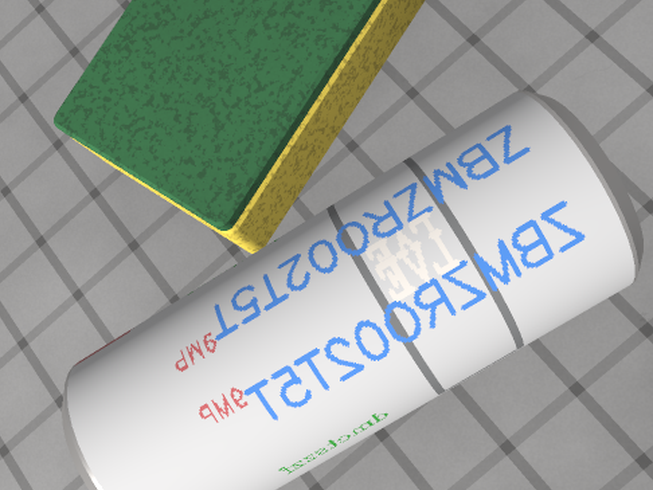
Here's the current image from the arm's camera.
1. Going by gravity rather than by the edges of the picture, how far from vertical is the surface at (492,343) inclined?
25 degrees.
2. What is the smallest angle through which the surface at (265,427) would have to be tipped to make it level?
37 degrees.
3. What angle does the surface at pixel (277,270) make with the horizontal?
28 degrees.
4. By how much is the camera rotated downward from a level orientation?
69 degrees.
